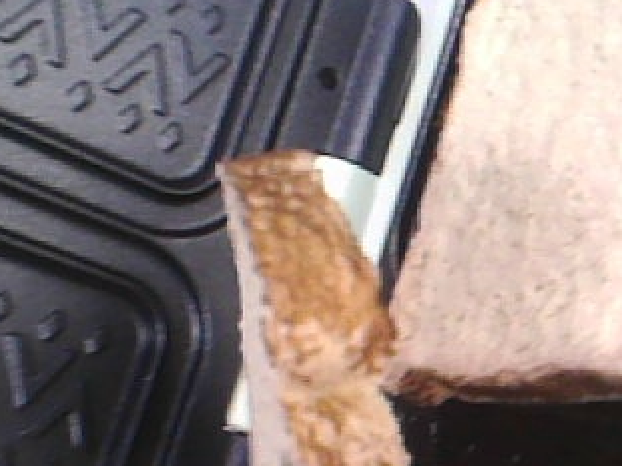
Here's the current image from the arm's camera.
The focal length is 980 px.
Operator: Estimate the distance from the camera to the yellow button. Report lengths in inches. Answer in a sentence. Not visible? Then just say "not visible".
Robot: not visible
Operator: depth from camera for the spot at pixel (122, 36)
Report lengths in inches. Answer in a sentence.
Robot: The camera is 9.9 inches from the spot at pixel (122, 36).
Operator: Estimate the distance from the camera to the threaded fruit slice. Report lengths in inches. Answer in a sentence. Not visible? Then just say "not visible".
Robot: not visible
Operator: What's the z-distance of the held slice from the camera in inches? Tell me briefly. Not visible? Then just say "not visible".
Robot: Depth: 5.1 inches.
